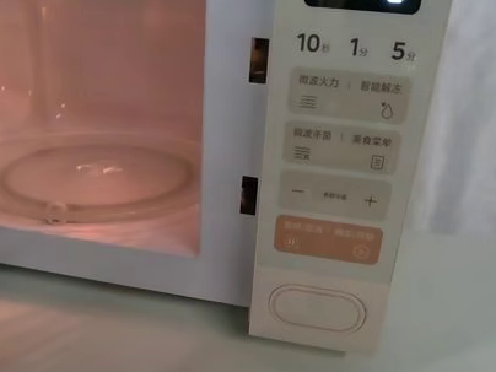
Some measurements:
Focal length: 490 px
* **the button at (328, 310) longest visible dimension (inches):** 2.3
